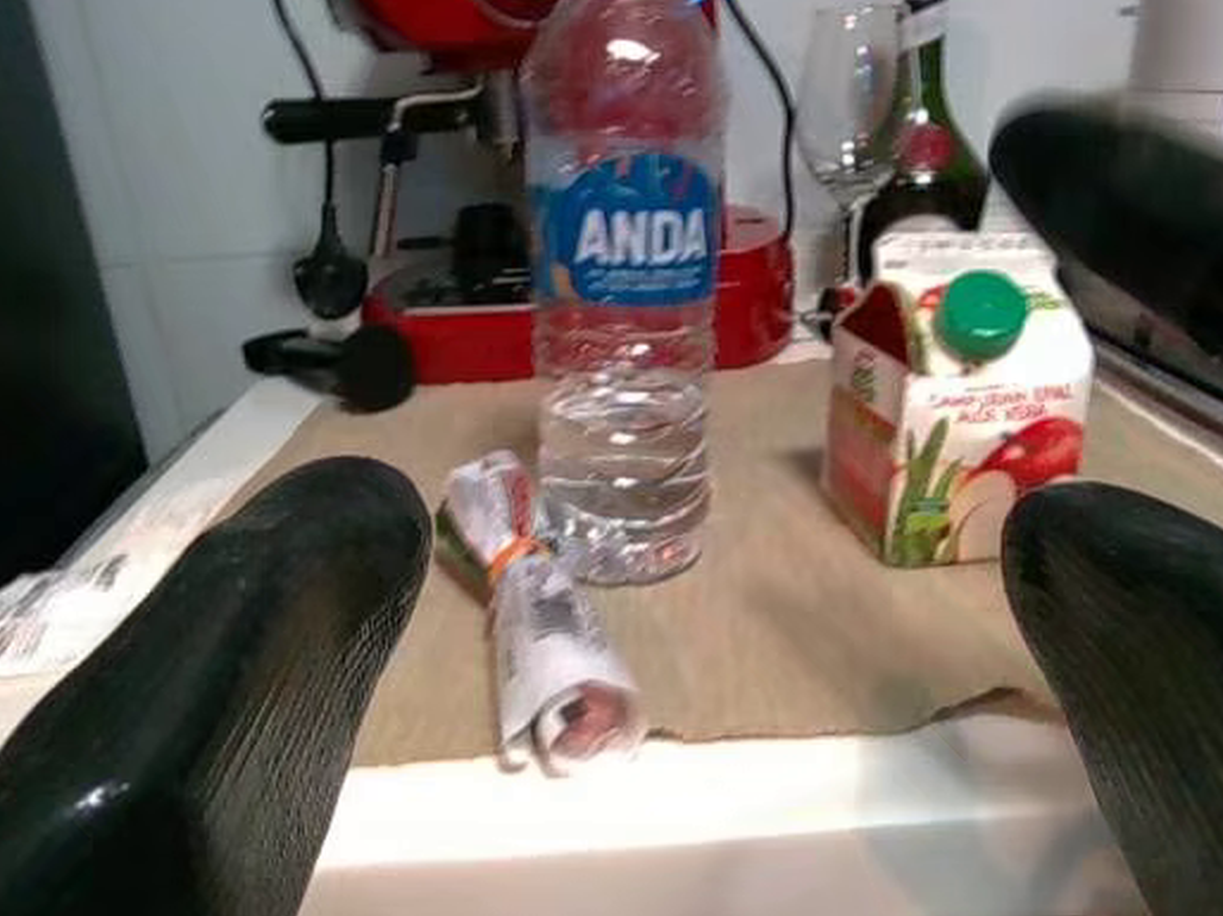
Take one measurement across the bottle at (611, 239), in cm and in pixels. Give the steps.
Physical size ≈ 5.8 cm
Opposite edges: (531, 239), (719, 239)
Apparent size = 719 − 531 = 188 px
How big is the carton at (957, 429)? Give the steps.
Physical size ≈ 11.4 cm
Opposite edges: (947, 561), (972, 234)
Apparent size = √((972 − 947)² + (561 − 234)²) = 328 px
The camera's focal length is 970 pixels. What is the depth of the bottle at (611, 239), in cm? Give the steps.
Depth = focal length × physical size / apparent size = 970 × 5.8 / 188 = 29.9 cm
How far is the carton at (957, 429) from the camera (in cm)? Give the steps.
Depth = focal length × physical size / apparent size = 970 × 11.4 / 328 = 33.7 cm
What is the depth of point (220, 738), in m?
0.061
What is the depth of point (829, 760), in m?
0.250
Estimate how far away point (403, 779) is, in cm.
24.9
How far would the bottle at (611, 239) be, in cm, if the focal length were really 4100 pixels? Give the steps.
Depth = focal length × physical size / apparent size = 4100 × 5.8 / 188 = 126.5 cm
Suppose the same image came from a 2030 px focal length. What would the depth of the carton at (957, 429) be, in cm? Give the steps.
Depth = focal length × physical size / apparent size = 2030 × 11.4 / 328 = 70.6 cm
